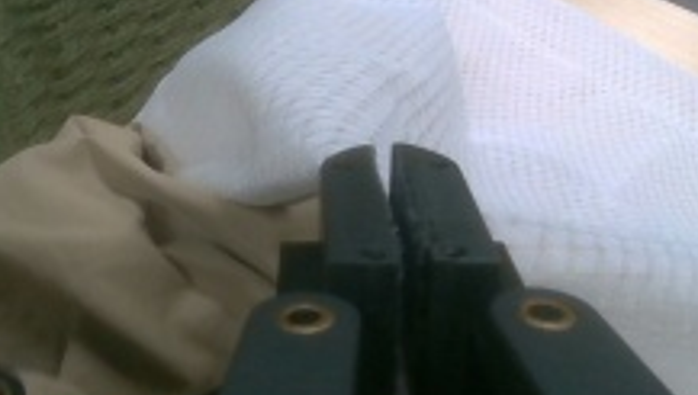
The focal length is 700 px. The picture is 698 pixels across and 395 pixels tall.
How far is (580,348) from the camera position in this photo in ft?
0.216

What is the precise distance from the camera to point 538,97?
1.280 ft

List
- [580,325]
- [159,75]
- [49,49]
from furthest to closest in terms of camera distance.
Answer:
[159,75] → [49,49] → [580,325]

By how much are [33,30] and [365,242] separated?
0.232 m

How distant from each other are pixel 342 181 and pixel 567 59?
1.162 ft

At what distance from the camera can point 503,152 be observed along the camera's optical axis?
1.137 ft

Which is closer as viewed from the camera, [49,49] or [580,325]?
[580,325]

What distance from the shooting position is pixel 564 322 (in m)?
0.070

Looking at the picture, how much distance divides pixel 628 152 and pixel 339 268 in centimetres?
33.0

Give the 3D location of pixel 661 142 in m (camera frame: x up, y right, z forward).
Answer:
(0.030, 0.166, 0.379)

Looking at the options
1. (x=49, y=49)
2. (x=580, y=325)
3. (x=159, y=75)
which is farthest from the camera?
(x=159, y=75)

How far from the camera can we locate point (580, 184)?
0.345 metres

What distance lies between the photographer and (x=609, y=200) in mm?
344

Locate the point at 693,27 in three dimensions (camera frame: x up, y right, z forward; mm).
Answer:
(110, 221, 452)

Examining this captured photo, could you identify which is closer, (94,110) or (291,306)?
(291,306)

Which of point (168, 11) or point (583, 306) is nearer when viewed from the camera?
point (583, 306)

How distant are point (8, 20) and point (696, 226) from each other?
319mm

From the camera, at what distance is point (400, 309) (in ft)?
0.262

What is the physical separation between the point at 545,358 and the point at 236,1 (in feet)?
1.099

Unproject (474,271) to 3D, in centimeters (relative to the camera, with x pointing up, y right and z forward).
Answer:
(-0.8, 1.4, 7.7)

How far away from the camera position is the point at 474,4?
1.440 feet

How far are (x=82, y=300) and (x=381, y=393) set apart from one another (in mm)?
95

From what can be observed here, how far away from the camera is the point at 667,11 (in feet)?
1.507
